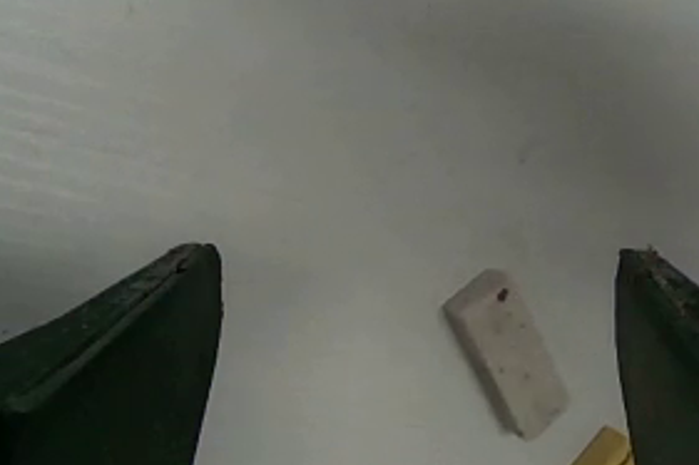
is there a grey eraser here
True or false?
True.
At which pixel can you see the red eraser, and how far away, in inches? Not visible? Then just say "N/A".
N/A
